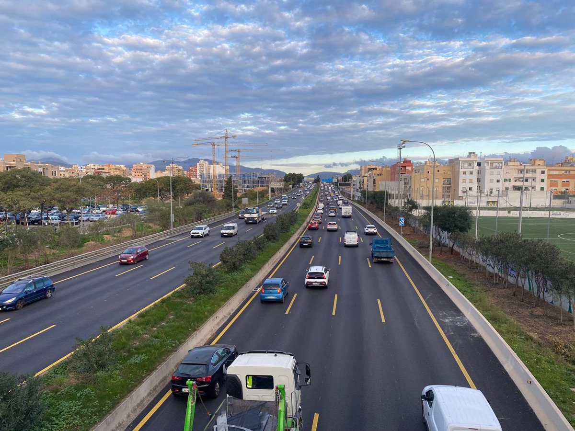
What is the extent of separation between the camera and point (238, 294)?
21359mm

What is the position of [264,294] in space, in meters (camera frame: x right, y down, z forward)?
(-1.26, 4.37, 21.20)

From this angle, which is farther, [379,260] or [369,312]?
[379,260]

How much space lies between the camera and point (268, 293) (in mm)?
21141

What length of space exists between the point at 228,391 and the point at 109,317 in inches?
461

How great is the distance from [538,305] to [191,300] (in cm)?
1892

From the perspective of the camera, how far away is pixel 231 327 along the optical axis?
1759 centimetres

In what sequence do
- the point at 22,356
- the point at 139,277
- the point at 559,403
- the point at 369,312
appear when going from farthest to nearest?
the point at 139,277
the point at 369,312
the point at 22,356
the point at 559,403

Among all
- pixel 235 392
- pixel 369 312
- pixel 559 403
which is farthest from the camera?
pixel 369 312

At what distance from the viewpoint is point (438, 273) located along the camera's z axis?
25.7 metres

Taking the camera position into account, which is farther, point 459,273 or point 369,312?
point 459,273

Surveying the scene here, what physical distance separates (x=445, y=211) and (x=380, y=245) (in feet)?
32.2

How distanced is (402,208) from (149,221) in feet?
130

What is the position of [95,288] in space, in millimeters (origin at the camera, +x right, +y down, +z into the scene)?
(-11906, 4533, 23719)

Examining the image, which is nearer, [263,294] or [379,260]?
[263,294]

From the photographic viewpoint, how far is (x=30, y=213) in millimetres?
64000

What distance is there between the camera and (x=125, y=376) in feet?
37.8

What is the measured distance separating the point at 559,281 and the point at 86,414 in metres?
19.4

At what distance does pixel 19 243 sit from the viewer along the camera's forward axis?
28.7m

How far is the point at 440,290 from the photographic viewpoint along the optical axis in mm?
23516

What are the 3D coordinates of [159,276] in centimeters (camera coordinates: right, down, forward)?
(-896, 424, 2672)

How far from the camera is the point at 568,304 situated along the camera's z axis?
1880 centimetres

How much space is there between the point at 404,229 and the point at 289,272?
110ft
